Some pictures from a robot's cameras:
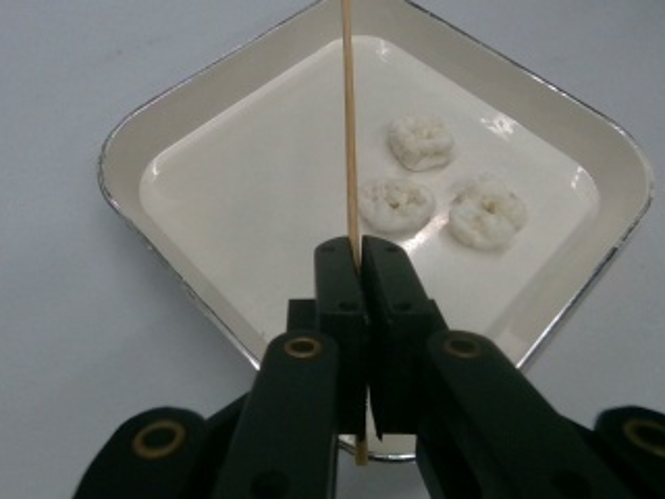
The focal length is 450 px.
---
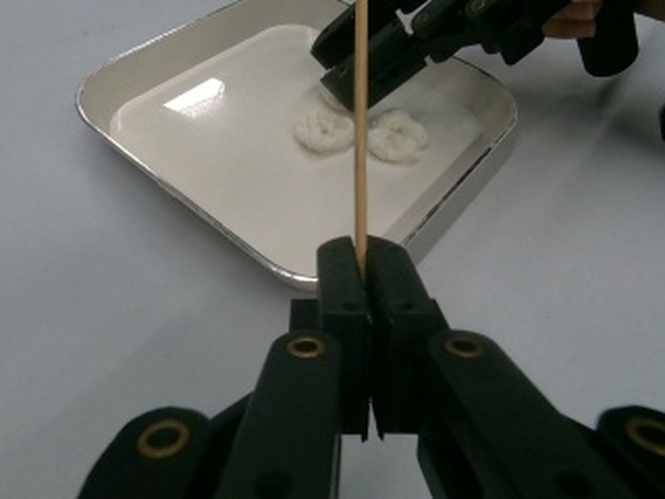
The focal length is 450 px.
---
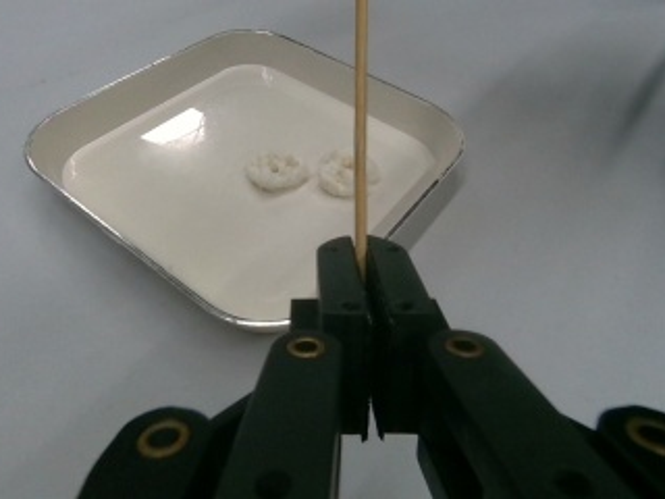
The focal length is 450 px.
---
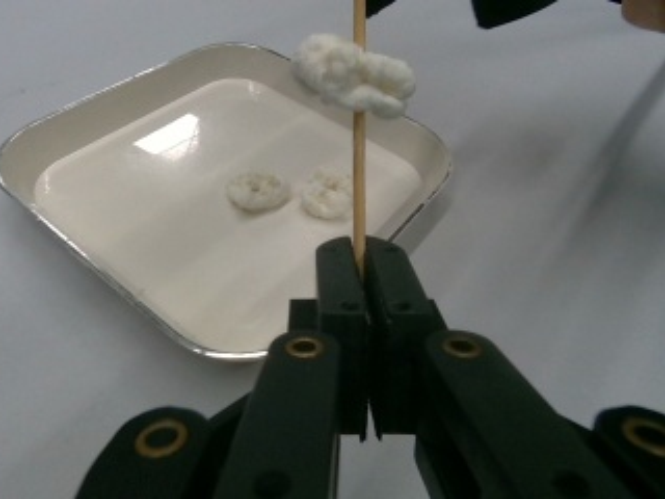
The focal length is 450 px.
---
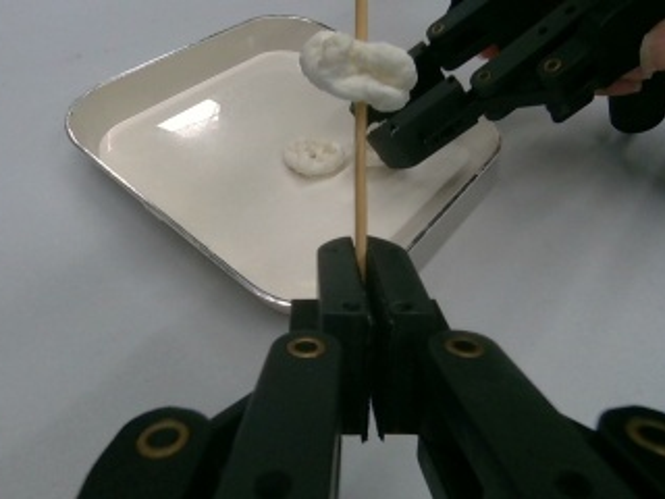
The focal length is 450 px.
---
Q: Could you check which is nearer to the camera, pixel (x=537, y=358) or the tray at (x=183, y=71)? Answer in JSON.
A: {"value": "pixel (x=537, y=358)"}
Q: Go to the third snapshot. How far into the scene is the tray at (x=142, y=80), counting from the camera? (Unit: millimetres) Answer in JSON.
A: {"value_mm": 216}
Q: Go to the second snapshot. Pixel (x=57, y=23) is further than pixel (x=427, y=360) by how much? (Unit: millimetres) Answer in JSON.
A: {"value_mm": 167}
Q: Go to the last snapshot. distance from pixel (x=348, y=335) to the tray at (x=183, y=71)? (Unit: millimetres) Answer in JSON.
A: {"value_mm": 192}
